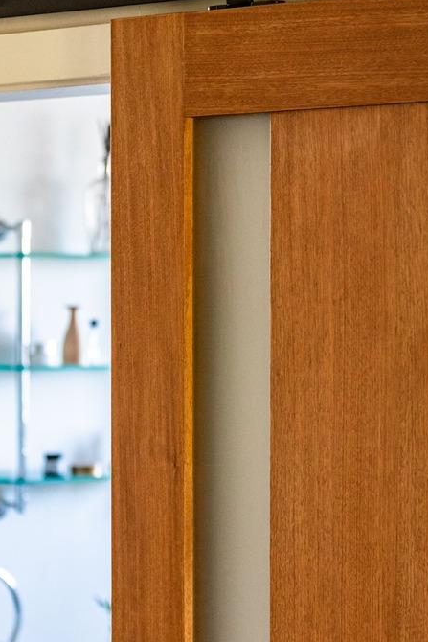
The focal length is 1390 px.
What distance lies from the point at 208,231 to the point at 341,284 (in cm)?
18

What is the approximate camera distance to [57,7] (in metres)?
1.66

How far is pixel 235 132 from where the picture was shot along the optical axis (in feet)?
5.02

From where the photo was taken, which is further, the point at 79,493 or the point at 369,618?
the point at 79,493

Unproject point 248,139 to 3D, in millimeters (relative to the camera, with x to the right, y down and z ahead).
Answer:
(38, -197, 1527)

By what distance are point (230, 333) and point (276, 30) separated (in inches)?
12.9

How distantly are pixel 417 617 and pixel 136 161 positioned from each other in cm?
58

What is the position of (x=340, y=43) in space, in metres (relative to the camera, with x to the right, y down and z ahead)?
(0.13, -0.28, 1.44)

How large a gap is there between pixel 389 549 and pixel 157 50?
1.94 feet

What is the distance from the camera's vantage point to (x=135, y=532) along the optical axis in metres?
1.52

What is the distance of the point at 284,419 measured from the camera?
147cm

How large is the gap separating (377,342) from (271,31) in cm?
35

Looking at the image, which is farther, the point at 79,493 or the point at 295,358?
the point at 79,493

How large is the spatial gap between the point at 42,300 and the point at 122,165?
191 centimetres

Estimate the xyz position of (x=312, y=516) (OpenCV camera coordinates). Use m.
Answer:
(0.10, 0.21, 1.45)

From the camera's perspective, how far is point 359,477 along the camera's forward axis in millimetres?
1424

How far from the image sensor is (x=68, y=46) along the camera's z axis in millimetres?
1649

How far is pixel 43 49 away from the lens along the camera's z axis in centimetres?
166

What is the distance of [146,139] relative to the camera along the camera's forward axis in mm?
1532

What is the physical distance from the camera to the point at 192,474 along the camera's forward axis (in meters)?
1.53

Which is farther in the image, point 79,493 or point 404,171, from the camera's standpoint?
point 79,493
